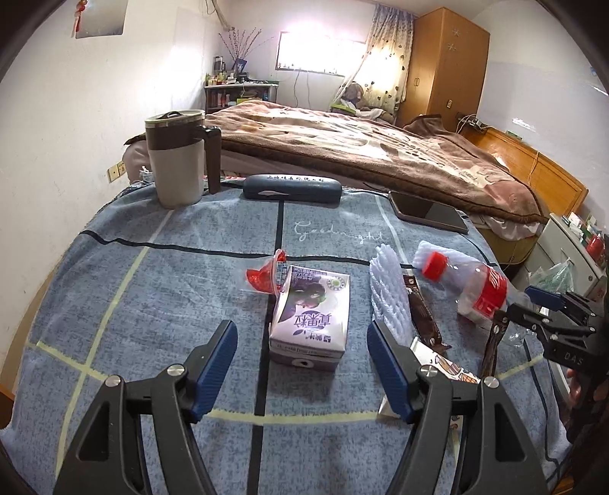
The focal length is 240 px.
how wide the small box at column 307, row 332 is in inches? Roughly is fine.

2

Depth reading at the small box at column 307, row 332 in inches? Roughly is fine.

6

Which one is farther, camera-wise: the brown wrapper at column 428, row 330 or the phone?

phone

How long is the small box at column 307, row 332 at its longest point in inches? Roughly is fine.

3

